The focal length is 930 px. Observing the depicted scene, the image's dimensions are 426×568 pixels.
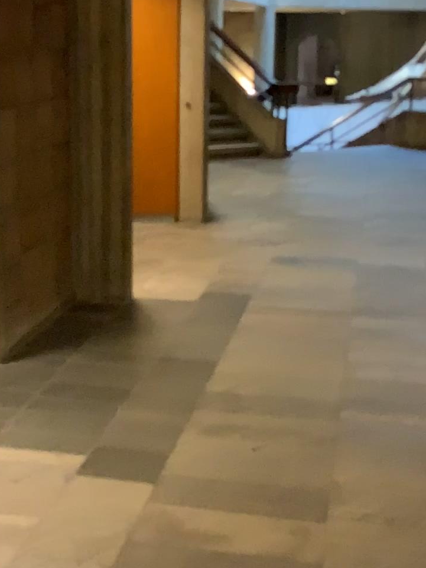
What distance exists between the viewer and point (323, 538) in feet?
9.78

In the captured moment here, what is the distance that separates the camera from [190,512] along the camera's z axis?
10.2 ft

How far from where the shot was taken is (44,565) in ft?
9.16

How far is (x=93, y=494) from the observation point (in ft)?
10.5

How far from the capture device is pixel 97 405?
3948 mm

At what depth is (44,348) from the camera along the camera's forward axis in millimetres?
4613

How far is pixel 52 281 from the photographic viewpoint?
488 cm

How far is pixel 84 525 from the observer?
3.02 meters

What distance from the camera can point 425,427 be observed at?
3.84m
